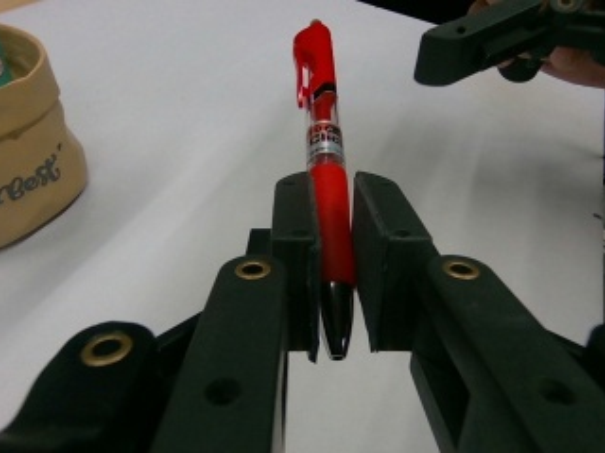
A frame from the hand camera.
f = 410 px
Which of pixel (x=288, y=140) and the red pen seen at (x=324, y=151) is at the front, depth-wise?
the red pen seen at (x=324, y=151)
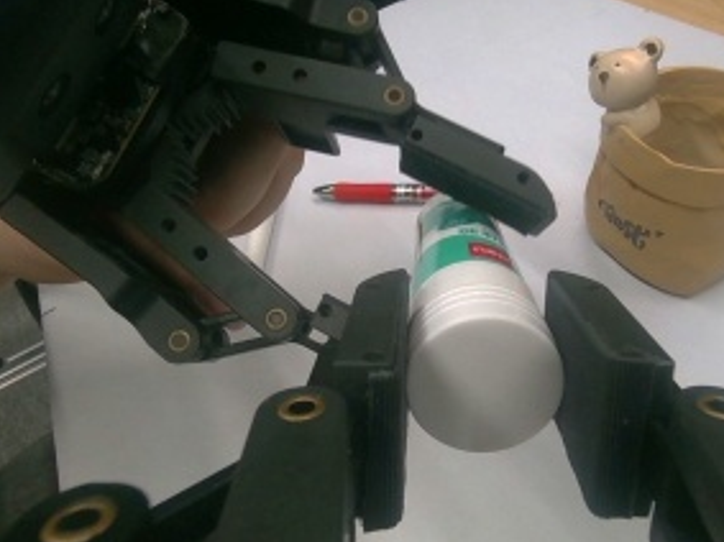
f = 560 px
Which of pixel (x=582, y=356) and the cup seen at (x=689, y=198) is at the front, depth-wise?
pixel (x=582, y=356)
